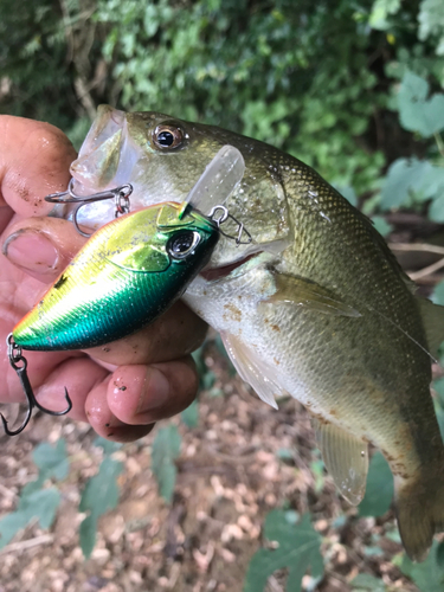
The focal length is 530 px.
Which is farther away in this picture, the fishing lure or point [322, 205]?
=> point [322, 205]
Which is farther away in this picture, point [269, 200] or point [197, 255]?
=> point [269, 200]
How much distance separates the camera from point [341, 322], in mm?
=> 168
